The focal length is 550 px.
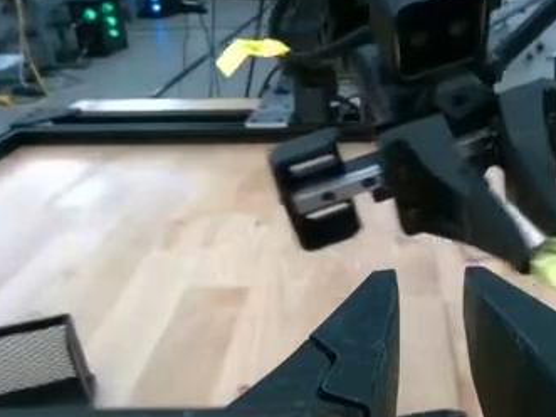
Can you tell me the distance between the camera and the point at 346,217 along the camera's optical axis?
0.272 metres

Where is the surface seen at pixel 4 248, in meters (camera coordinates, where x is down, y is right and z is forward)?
(0.033, -0.228, 0.510)

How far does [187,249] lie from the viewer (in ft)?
1.558

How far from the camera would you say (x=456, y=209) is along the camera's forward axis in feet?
0.703

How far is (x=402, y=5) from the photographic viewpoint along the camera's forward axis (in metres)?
0.222

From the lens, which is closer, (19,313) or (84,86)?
(19,313)

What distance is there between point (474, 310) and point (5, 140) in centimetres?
71.7

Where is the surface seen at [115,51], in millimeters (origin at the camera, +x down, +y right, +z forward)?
(-1353, -1366, 4931)

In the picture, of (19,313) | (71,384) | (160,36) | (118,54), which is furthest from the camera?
(160,36)

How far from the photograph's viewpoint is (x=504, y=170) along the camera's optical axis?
22.4 cm

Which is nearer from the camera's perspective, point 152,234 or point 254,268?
point 254,268

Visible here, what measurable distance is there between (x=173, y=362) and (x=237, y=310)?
0.189 ft

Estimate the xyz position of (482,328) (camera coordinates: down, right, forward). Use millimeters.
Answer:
(20, 33, 85)

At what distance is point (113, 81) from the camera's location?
4071 millimetres

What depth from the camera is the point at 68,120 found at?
2.496 ft

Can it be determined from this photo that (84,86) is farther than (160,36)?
No

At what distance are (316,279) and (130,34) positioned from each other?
18.081 feet

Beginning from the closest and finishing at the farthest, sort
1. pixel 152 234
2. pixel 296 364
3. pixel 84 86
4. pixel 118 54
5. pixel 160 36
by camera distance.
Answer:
pixel 296 364 < pixel 152 234 < pixel 84 86 < pixel 118 54 < pixel 160 36

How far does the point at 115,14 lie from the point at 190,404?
5086 mm

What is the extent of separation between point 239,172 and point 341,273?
226 millimetres

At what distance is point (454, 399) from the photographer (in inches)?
11.70

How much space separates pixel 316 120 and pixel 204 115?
15.6cm

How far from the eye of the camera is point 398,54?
9.53 inches
